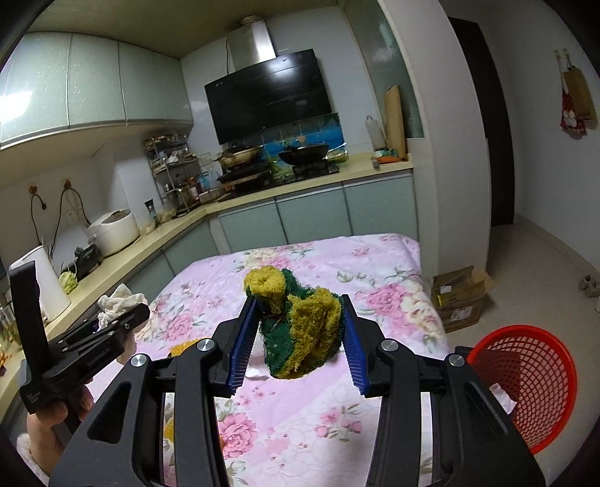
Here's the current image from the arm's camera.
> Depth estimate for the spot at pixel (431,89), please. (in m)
about 0.644 meters
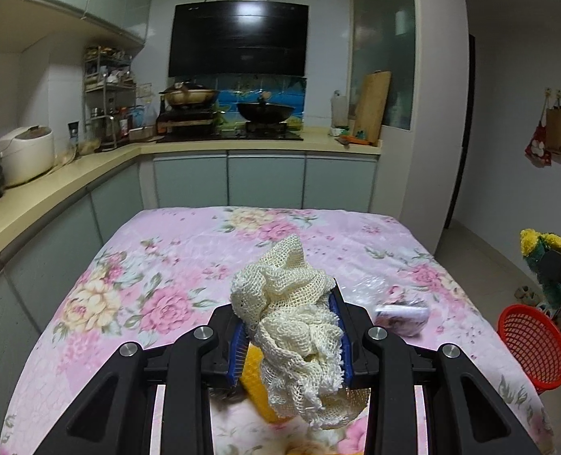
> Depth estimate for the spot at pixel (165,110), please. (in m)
about 1.364 meters
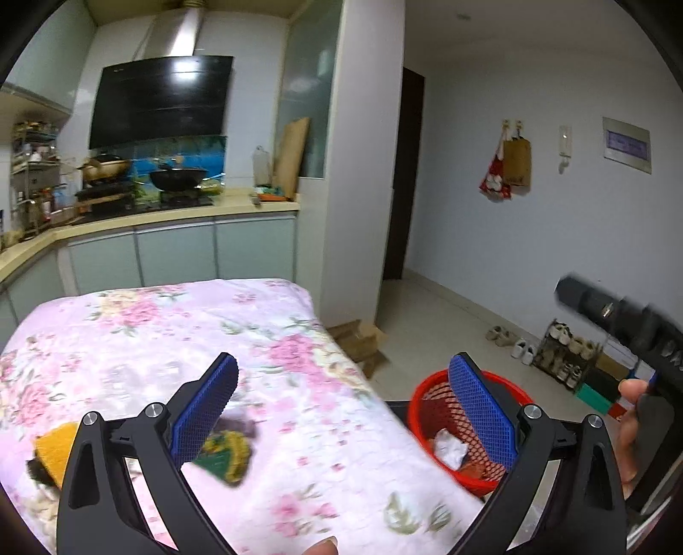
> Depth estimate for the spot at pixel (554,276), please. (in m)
about 1.348 meters
